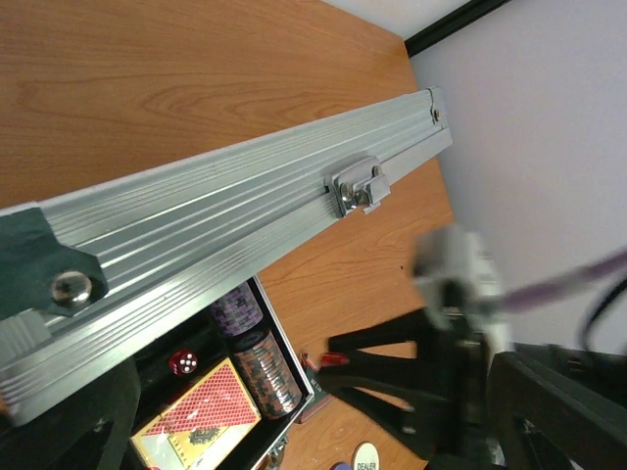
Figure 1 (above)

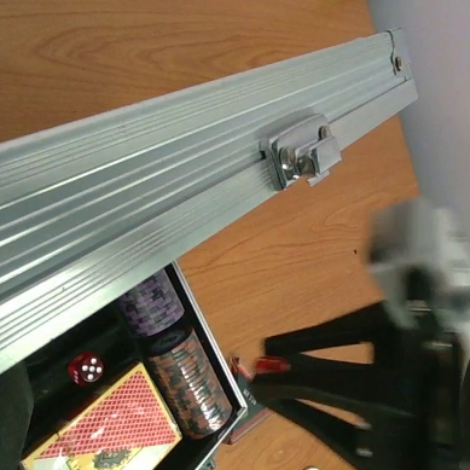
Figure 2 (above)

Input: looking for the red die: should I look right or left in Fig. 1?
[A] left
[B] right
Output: [A] left
